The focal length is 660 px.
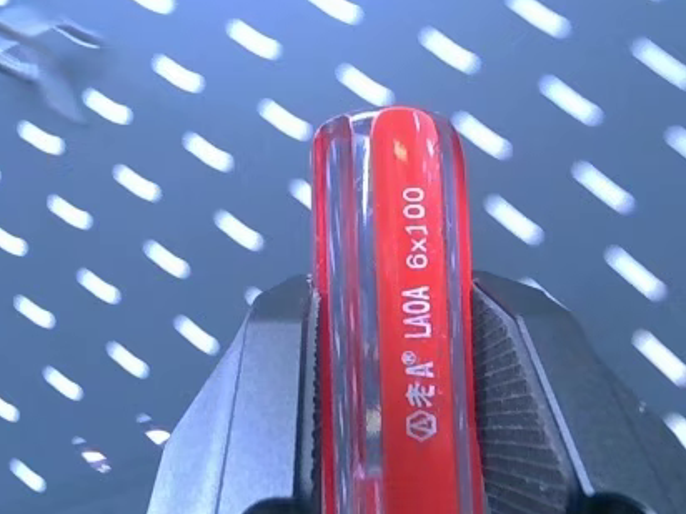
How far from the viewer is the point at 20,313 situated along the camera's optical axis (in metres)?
0.160

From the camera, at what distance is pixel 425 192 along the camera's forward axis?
8.8 cm

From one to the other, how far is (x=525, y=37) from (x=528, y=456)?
95 millimetres

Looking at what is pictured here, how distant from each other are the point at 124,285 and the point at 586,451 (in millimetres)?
120

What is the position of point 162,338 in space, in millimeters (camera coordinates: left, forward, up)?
(42, 154, -19)

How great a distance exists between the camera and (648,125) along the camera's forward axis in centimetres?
13.2

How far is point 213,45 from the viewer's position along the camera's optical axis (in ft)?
0.481

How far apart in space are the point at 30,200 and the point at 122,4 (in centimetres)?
5.2

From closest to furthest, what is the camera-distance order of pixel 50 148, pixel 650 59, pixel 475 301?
pixel 475 301 → pixel 650 59 → pixel 50 148

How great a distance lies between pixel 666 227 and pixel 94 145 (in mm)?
127

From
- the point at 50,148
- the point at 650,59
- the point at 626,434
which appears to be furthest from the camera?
the point at 50,148

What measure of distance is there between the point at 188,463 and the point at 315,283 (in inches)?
1.70

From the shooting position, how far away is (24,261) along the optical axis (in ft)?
0.522

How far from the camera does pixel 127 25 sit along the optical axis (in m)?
0.149

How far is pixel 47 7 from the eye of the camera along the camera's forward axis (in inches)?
5.99

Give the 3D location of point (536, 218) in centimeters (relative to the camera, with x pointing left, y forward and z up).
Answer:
(-4.0, 13.7, 0.8)

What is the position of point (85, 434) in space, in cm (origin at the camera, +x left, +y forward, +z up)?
(6.2, 16.0, -4.3)

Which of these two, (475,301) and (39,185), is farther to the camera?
(39,185)

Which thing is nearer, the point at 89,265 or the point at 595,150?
the point at 595,150

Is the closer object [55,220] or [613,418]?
[613,418]

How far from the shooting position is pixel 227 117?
0.148m

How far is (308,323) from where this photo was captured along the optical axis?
83 mm

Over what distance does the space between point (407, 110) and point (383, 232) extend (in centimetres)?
1.9
